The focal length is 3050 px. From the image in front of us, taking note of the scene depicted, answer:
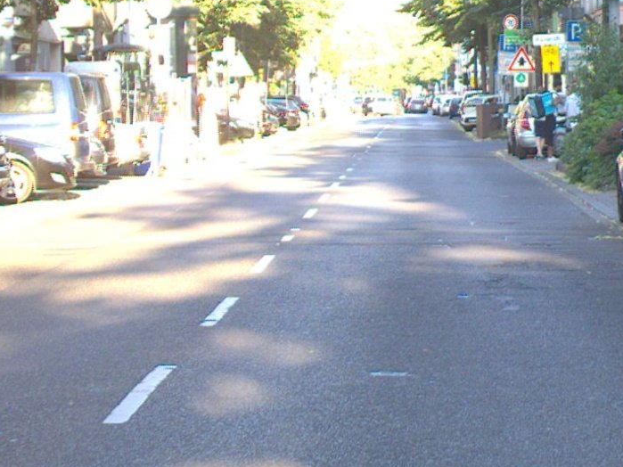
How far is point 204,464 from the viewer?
40.8 feet

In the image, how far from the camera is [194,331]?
19.5m

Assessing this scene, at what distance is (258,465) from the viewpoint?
40.7ft

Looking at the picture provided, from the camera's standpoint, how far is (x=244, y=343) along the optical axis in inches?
728

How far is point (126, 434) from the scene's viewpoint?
44.3 feet

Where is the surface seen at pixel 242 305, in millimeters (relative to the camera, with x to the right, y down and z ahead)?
(-498, 514, 22224)

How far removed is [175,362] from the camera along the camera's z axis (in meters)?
17.1

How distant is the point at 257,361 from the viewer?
1716cm

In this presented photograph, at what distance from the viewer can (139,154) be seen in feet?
182

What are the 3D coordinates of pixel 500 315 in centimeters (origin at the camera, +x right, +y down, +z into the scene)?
(129, 56, 2092)

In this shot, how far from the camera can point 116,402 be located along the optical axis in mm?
14809
